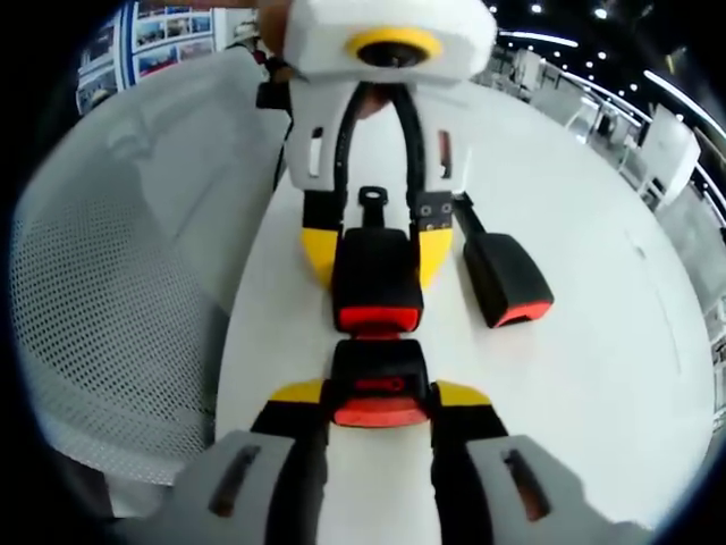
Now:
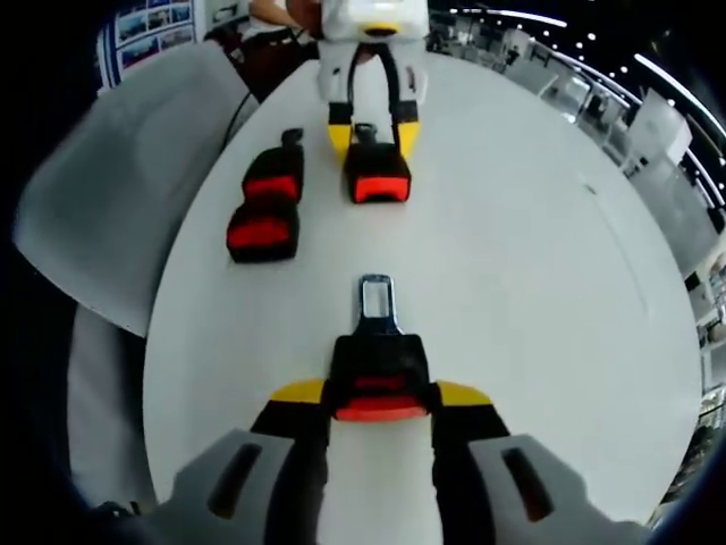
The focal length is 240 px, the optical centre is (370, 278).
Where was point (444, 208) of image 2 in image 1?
[558, 320]
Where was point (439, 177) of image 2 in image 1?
[547, 274]
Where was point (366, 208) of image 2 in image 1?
[495, 330]
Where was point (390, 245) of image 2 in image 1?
[524, 381]
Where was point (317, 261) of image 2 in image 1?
hidden
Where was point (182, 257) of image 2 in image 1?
[244, 391]
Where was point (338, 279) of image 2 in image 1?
hidden
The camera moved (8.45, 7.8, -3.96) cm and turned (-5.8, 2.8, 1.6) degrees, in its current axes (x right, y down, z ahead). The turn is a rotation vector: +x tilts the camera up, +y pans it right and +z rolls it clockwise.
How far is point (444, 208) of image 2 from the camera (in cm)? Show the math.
In image 1: (558, 320)
Lens distortion: too large to triangulate
Depth by eye ~ 20.4 cm
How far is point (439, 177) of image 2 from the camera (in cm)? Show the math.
In image 1: (547, 274)
Lens distortion: too large to triangulate
Depth by eye ~ 22.7 cm
